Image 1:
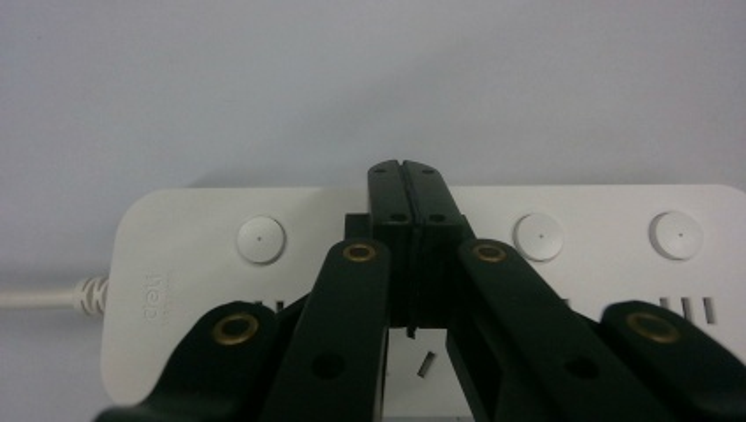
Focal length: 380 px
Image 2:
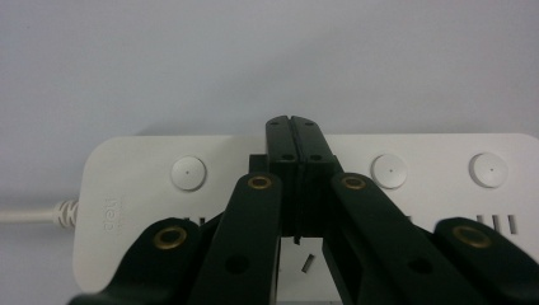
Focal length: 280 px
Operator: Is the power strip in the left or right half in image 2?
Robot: left
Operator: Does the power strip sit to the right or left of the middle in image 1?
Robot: left
